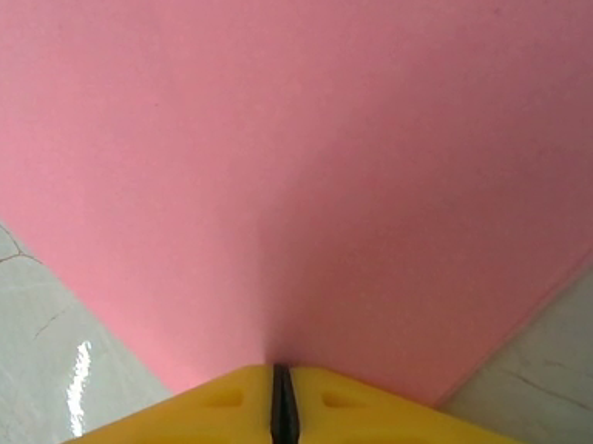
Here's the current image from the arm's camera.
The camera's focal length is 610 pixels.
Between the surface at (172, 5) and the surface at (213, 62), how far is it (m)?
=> 0.010
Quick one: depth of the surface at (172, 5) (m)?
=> 0.078
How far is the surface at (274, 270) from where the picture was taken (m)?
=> 0.087
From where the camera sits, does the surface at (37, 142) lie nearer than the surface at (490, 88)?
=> no
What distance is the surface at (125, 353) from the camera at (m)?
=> 0.114
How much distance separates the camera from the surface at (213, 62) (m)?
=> 0.078
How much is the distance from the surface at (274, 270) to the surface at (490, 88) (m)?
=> 0.039
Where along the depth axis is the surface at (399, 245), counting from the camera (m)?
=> 0.075
